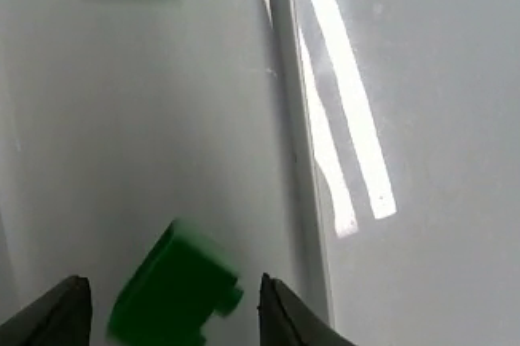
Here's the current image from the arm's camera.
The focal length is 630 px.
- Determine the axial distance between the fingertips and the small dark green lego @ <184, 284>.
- around 0.019 meters
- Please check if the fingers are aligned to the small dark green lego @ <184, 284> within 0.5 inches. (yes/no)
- no
